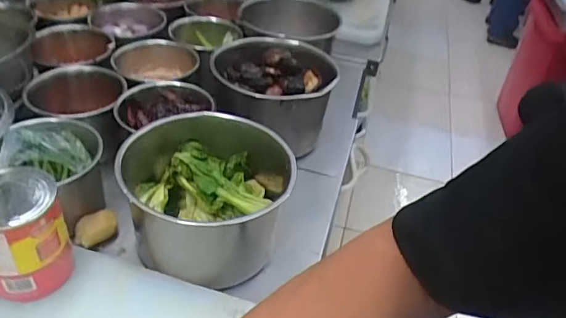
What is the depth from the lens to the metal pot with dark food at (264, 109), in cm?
67.8
